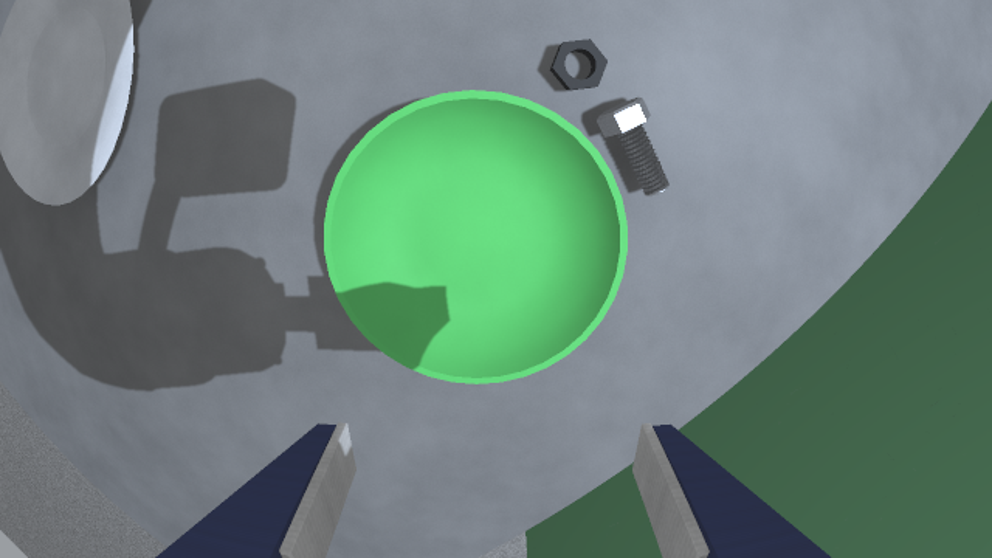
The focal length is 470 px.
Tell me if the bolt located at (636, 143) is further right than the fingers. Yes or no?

yes

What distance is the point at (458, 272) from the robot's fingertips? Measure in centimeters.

11.2 centimeters

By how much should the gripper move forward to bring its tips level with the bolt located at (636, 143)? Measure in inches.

4.0 inches

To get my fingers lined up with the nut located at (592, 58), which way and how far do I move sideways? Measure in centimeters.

right 3.8 centimeters

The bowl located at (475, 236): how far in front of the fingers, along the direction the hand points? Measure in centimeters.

11.0 centimeters

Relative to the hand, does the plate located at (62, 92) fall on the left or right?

left

